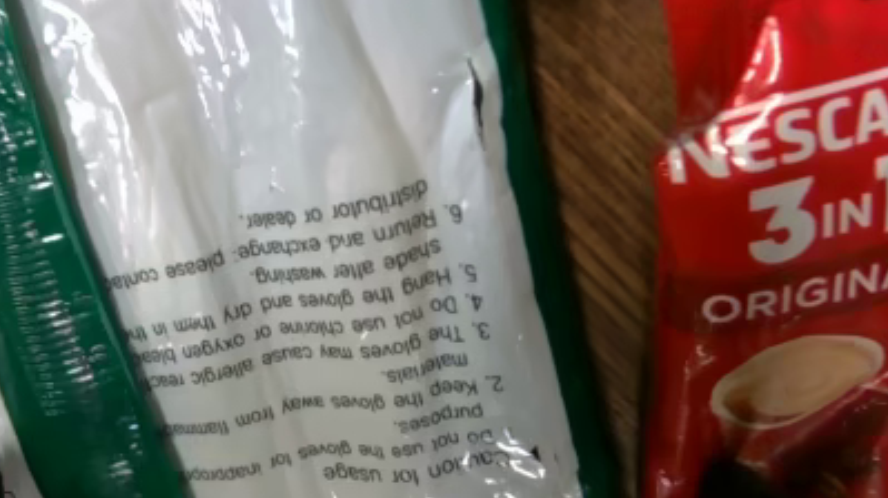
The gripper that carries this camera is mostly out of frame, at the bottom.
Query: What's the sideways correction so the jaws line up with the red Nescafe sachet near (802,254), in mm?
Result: Right by 48 millimeters.
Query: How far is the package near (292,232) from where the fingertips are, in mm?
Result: 38 millimeters.
